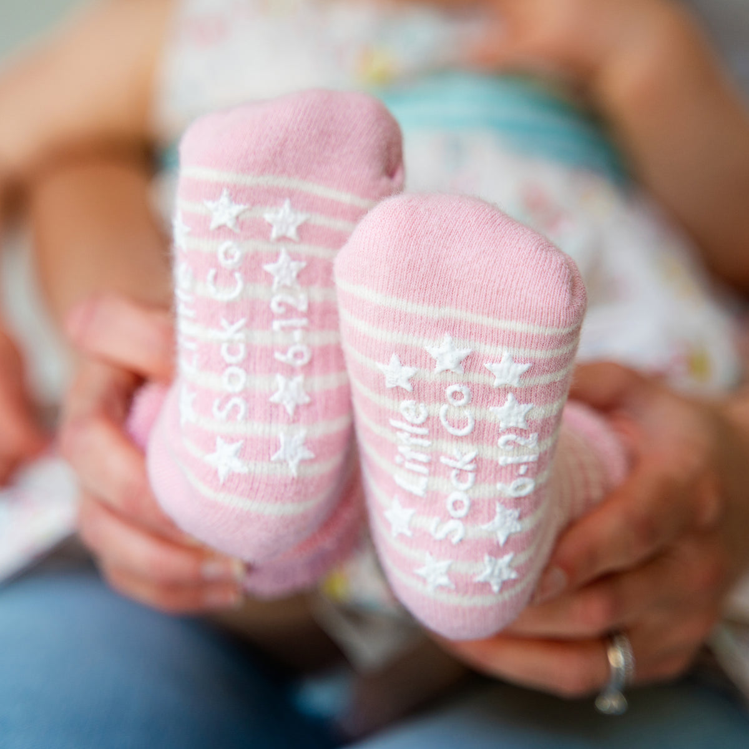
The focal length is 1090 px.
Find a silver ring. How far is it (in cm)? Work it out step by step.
Pixel: (617, 676)
Edges: (610, 714), (623, 632)
Span in pixels = sqrt((623 - 610)**2 + (714 - 632)**2) = 83 px
Actual span ~ 2.2 cm
Distance from the camera = focal length * actual span / span in pixels = 1090 * 2.2 / 83 = 28.9 cm
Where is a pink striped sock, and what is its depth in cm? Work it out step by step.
Pixel: (268, 323)
Edges: (261, 585), (294, 94)
Span in pixels = sqrt((294 - 261)**2 + (585 - 94)**2) = 492 px
Actual span ~ 11.1 cm
Distance from the camera = focal length * actual span / span in pixels = 1090 * 11.1 / 492 = 24.6 cm
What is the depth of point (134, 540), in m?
0.286
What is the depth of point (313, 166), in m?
0.244
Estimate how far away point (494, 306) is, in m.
0.222
